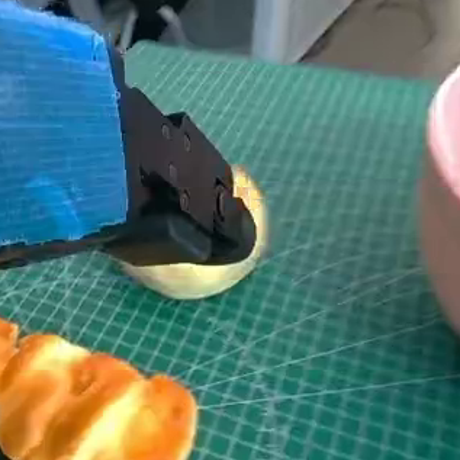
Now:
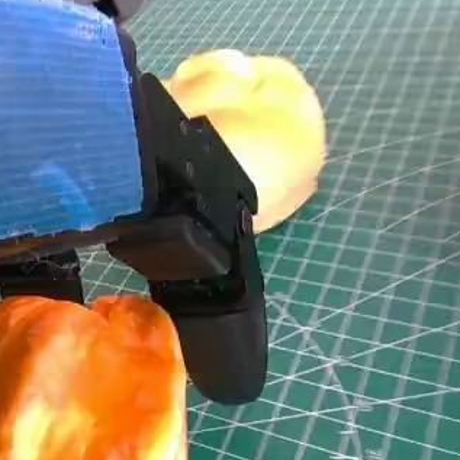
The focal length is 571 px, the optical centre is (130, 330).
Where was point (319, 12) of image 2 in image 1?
[262, 93]
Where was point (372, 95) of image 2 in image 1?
[296, 174]
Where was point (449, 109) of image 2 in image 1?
[347, 194]
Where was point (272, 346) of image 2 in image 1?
[223, 356]
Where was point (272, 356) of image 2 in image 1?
[223, 363]
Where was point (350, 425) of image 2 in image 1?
[269, 410]
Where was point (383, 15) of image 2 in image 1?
[308, 105]
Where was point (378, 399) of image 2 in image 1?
[286, 395]
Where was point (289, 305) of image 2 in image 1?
[234, 330]
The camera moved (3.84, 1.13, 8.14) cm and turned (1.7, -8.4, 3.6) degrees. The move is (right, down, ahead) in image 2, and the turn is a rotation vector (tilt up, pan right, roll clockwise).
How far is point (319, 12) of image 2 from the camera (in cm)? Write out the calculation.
In image 1: (262, 93)
Lens distortion: small
Without the rotation = (262, 93) rotated by (-1.7, 8.4, -3.6) degrees = (336, 92)
Disparity in y = 92 - 12 = 80 px
Pixels from centre = 92 - 330 = -238 px
Depth = (focal length * move down - pixels from centre * move ahead) / disparity = (571 * 1.13 - (-238) * 8.14) / 80 = (645.23 - (-1937.32)) / 80 = 2582.55 / 80 = 32.3 cm
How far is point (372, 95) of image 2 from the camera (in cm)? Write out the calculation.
In image 1: (296, 174)
Lens distortion: small
Without the rotation = (296, 174) rotated by (-1.7, 8.4, -3.6) degrees = (379, 171)
Disparity in y = 171 - 95 = 76 px
Pixels from centre = 171 - 330 = -159 px
Depth = (focal length * move down - pixels from centre * move ahead) / disparity = (571 * 1.13 - (-159) * 8.14) / 76 = (645.23 - (-1294.26)) / 76 = 1939.49 / 76 = 25.5 cm
